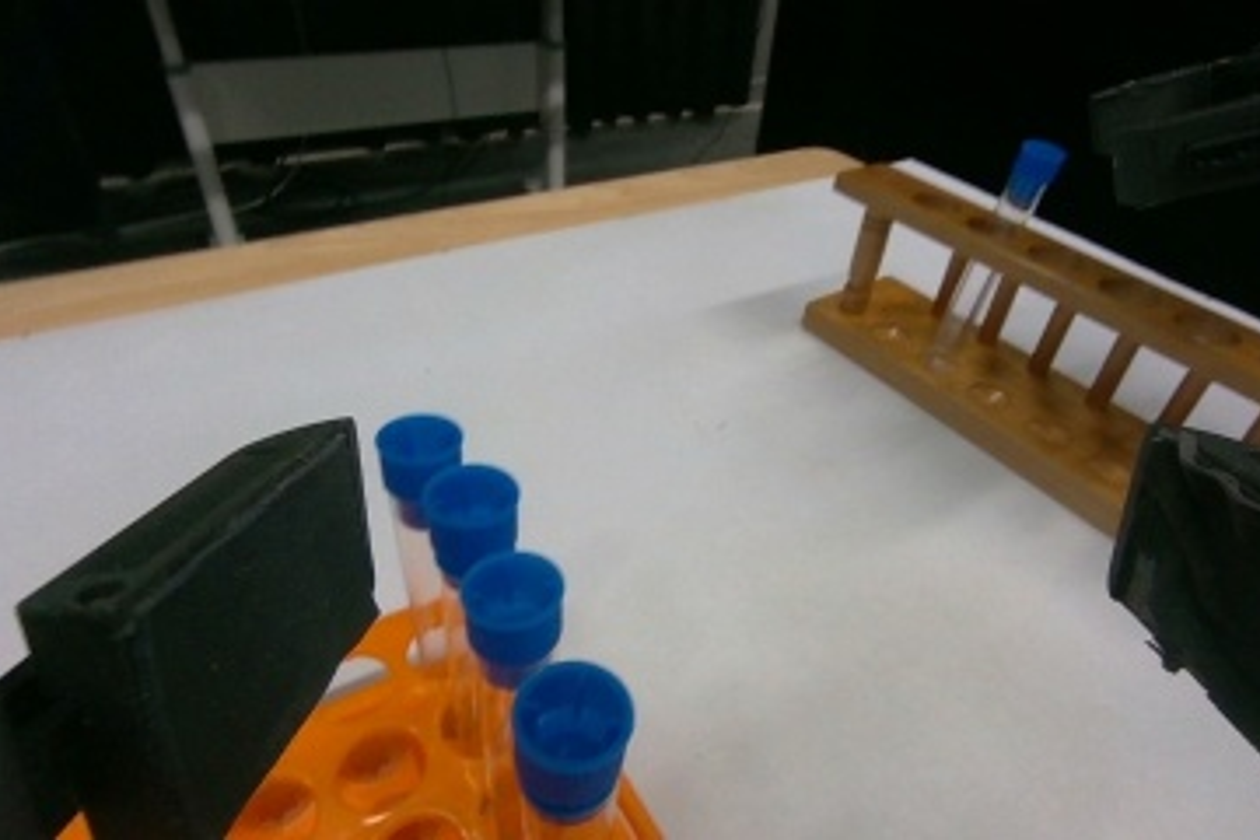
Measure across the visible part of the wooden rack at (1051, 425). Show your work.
Actual size: about 9.1 cm
Opposite edges: (1048, 491), (1143, 281)
Size in pixels = sqrt((1143 - 1048)^2 + (491 - 281)^2) = 230 px
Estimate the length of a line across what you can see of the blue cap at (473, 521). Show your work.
Actual size: about 1.4 cm
Opposite edges: (432, 532), (517, 511)
Size in pixels = sqrt((517 - 432)^2 + (532 - 511)^2) = 88 px
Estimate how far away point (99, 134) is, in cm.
173.9
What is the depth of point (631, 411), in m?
0.341
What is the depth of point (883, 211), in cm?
34.2
